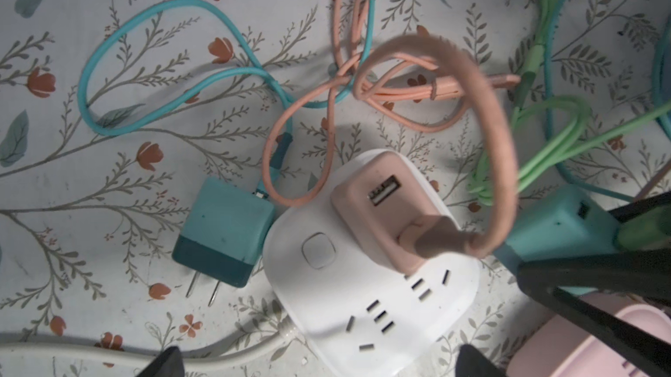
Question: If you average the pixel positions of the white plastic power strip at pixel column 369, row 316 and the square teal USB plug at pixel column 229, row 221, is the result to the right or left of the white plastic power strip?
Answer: left

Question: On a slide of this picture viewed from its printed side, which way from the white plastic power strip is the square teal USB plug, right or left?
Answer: left

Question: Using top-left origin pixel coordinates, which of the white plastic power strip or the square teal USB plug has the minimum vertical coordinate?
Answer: the square teal USB plug

